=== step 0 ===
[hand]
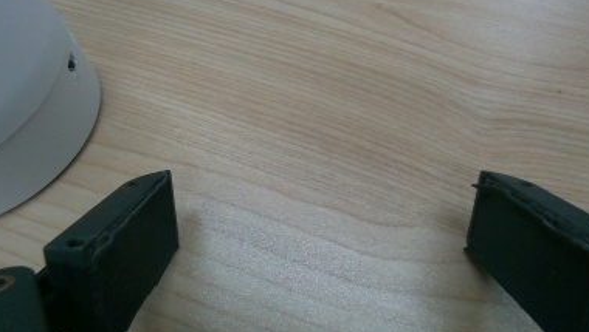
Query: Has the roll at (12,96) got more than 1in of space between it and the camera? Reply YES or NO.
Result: YES
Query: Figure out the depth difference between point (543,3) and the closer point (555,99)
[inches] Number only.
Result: 1.0
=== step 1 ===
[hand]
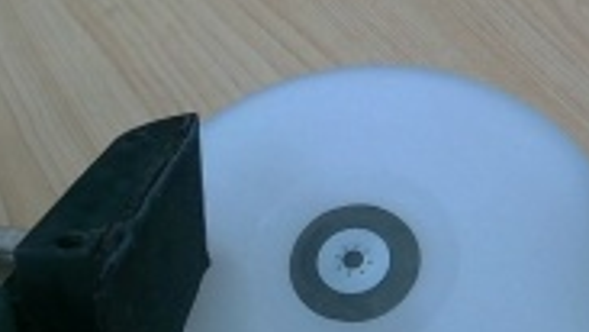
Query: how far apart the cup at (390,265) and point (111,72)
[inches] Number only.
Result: 10.2
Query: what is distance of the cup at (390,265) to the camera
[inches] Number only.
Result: 3.5
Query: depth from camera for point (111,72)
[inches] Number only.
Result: 12.7
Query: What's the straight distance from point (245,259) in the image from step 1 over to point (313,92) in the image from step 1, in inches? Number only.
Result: 1.2
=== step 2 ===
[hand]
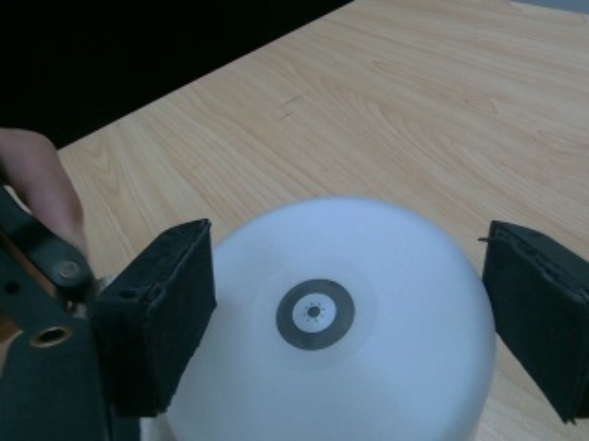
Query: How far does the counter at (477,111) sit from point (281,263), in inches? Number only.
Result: 11.2
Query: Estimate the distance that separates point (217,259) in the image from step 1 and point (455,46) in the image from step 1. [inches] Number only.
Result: 8.7
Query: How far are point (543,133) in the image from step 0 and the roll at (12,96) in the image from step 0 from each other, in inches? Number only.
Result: 6.3
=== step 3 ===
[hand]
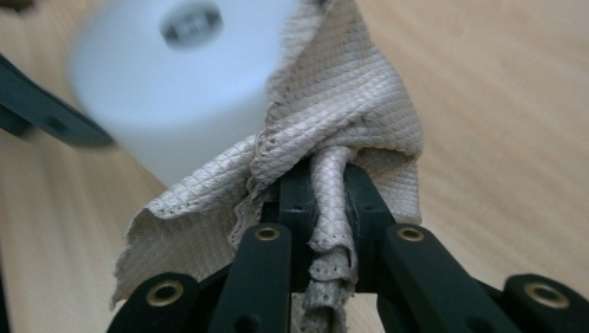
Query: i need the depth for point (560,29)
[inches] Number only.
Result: 8.9
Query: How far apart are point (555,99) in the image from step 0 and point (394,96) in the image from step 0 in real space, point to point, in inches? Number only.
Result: 2.3
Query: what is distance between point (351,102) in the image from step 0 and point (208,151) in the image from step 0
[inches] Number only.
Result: 2.1
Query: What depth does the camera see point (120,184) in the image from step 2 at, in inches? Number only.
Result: 14.9
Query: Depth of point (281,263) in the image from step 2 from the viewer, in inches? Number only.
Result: 4.3
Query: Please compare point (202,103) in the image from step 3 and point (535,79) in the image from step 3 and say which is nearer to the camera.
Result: point (202,103) in the image from step 3
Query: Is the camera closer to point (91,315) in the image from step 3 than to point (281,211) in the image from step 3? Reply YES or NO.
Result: NO
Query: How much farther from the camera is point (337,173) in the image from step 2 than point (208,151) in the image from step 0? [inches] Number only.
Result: 8.0
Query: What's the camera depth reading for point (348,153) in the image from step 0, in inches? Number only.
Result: 4.4
